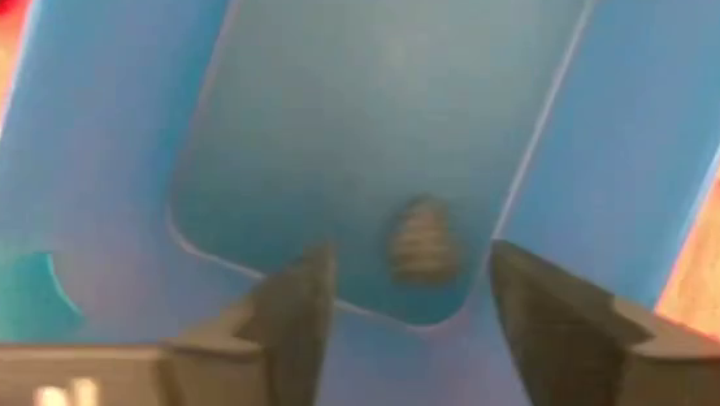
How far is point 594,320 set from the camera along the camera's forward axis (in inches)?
2.58

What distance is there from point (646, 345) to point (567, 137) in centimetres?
9.2

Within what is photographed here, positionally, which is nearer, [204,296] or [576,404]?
[576,404]

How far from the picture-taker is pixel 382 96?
140 mm

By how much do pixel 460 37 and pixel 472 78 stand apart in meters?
0.014

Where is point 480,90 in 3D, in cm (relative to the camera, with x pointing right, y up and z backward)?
(4.0, 3.8, -14.0)

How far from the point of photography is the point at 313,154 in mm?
142

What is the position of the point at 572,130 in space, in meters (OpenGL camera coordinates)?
(0.069, 0.023, -0.135)

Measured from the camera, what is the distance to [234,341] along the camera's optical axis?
6.1 centimetres

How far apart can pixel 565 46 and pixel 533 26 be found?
1.3cm

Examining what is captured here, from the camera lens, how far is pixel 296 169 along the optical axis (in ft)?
0.467

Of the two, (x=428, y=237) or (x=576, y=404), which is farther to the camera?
(x=428, y=237)

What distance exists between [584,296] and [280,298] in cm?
5.4

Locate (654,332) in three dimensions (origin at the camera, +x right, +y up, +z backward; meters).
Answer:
(0.043, -0.019, -0.062)

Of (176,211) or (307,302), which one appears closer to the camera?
(307,302)

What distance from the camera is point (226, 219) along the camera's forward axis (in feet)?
0.473

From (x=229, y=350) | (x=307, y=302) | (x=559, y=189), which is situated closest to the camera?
(x=229, y=350)

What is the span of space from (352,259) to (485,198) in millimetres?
50

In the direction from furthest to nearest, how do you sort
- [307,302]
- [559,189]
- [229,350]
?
1. [559,189]
2. [307,302]
3. [229,350]

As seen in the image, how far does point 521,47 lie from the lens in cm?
13.8

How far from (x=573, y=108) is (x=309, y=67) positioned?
8.7cm

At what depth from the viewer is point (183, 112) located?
13.7 centimetres

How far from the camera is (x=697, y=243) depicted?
0.492ft
